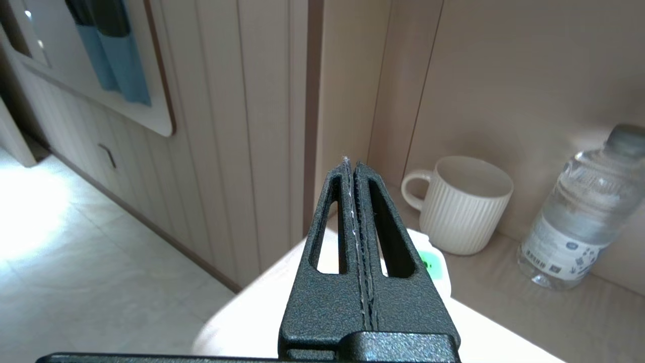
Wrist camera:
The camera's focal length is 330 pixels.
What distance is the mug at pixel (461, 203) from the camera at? About 33.2 centimeters
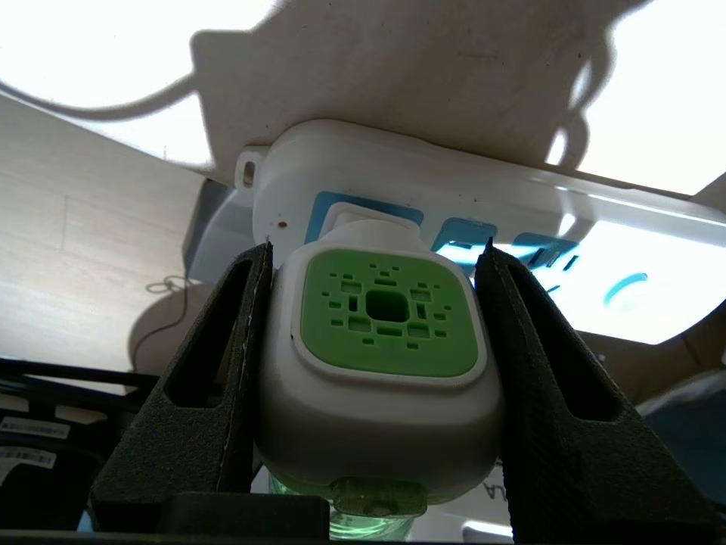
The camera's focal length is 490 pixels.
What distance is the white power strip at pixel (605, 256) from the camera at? About 18.4 centimeters
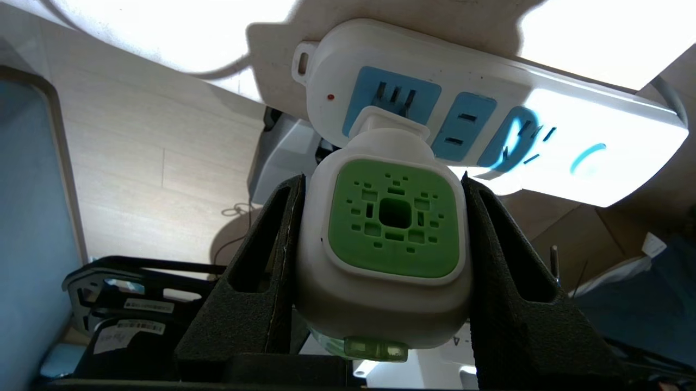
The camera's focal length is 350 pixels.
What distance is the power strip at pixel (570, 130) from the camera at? About 17.3 centimeters
